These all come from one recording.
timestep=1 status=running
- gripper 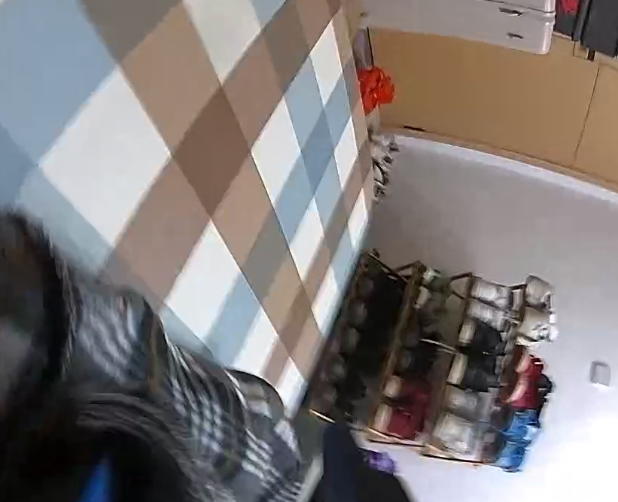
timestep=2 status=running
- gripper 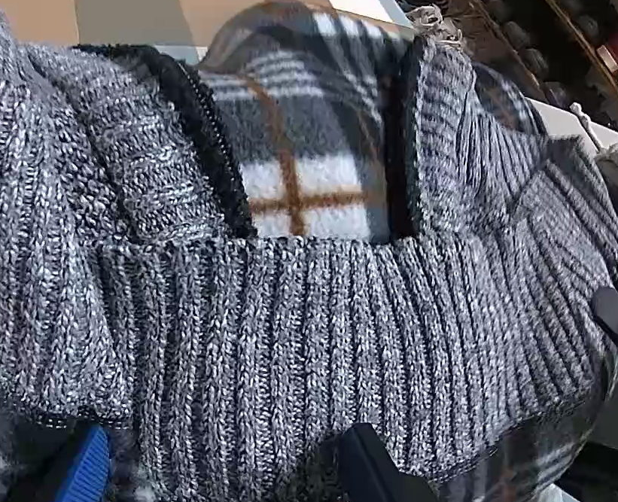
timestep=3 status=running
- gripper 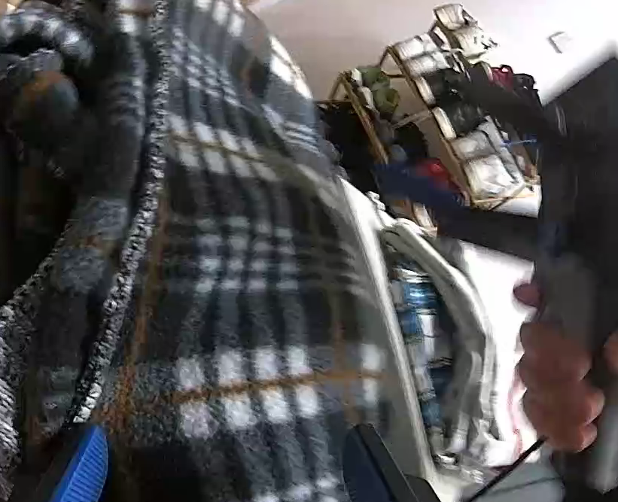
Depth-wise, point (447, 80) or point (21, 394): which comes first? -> Point (21, 394).
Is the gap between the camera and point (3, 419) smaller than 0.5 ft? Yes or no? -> Yes.
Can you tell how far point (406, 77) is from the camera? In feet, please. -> 5.4 ft.
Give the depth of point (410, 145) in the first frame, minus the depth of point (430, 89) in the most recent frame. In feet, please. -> 3.3 ft.
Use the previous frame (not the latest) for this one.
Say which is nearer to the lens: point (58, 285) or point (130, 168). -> Point (58, 285).
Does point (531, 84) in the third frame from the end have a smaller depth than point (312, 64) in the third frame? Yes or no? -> Yes.
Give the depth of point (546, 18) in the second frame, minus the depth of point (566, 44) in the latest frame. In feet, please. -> -1.4 ft.
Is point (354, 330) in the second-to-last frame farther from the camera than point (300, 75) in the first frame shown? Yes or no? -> No.
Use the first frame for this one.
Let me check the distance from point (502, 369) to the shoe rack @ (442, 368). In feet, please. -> 0.8 ft.
